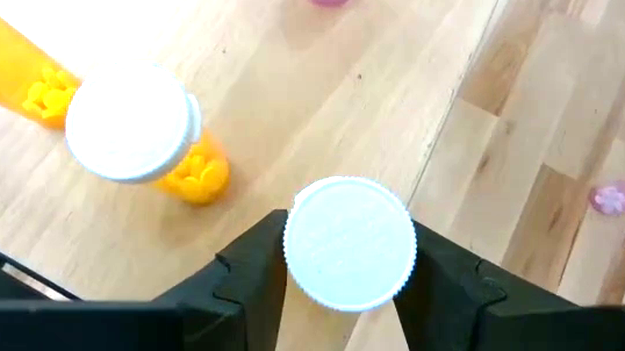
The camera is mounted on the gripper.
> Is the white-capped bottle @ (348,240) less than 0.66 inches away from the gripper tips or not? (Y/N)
N
